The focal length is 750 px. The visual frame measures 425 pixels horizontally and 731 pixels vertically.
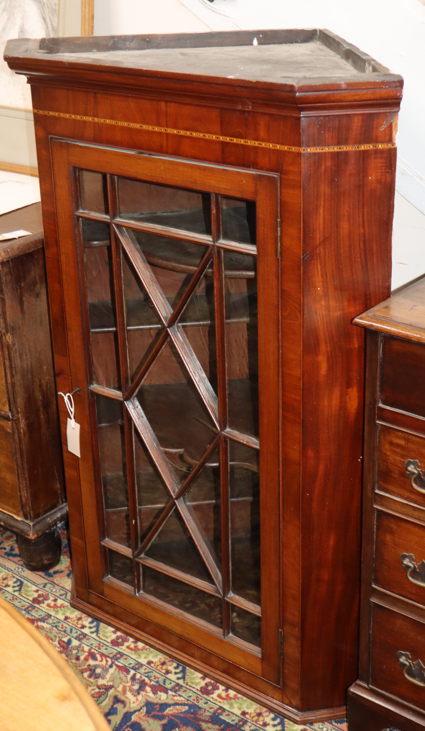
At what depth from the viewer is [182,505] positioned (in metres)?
1.74

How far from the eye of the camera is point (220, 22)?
6.20ft

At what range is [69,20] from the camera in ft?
6.97

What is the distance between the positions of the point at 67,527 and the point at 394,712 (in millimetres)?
1254

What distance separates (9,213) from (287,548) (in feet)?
4.11

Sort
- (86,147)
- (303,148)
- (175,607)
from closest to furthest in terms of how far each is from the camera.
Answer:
(303,148) → (86,147) → (175,607)

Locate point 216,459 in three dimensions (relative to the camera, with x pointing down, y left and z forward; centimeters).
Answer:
(21, -1, 164)

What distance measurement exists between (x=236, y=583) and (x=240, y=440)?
14.7 inches

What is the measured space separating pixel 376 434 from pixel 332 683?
26.3 inches

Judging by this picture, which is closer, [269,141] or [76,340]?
[269,141]

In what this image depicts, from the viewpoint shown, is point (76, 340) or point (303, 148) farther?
point (76, 340)

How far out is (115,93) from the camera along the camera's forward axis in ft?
4.81

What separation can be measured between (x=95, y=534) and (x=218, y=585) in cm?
38

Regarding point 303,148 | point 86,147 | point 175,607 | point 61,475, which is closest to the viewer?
point 303,148

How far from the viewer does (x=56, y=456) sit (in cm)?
220

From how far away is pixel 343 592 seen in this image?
5.34 ft

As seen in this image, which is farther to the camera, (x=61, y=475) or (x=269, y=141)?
(x=61, y=475)

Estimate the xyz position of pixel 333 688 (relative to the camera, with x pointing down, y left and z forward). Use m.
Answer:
(0.74, -0.28, 1.72)

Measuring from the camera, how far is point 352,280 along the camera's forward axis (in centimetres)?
139

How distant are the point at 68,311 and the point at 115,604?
2.66 ft

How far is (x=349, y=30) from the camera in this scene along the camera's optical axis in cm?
172

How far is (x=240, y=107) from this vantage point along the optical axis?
1.30 meters

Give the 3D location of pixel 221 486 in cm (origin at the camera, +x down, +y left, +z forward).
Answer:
(27, -2, 165)
